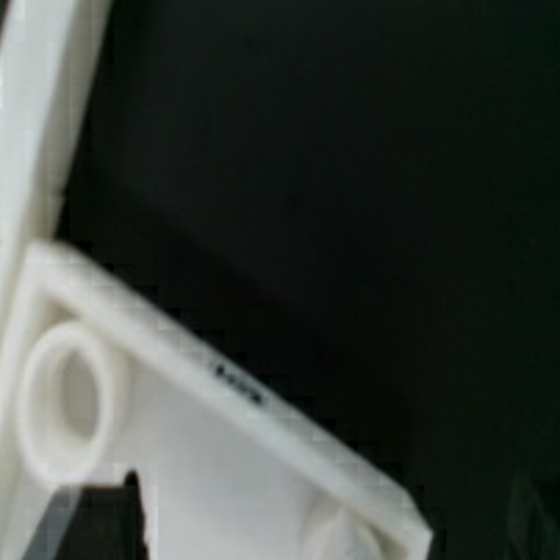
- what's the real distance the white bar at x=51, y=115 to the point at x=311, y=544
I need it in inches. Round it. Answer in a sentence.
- My estimate is 5 inches.
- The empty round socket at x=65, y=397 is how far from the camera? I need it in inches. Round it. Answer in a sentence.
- That's 7 inches.
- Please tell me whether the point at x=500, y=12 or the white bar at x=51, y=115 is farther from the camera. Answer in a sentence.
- The point at x=500, y=12 sits farther back.
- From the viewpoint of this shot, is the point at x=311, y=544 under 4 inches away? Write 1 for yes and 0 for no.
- 0
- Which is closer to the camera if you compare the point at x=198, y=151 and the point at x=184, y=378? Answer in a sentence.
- The point at x=184, y=378 is in front.
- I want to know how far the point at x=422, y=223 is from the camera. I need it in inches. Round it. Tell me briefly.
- Around 8 inches.
